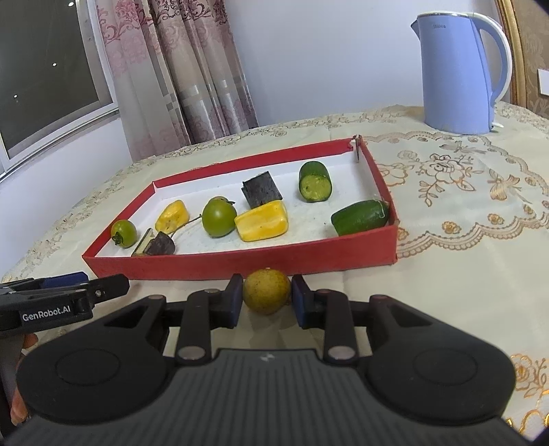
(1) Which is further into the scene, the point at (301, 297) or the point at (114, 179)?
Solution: The point at (114, 179)
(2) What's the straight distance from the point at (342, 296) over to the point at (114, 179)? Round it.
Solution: Around 75 centimetres
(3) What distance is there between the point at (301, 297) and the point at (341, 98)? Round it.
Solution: Around 116 centimetres
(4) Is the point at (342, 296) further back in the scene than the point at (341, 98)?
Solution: Nope
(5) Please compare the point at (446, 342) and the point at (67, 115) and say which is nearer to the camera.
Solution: The point at (446, 342)
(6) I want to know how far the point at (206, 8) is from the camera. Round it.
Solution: Around 87 centimetres
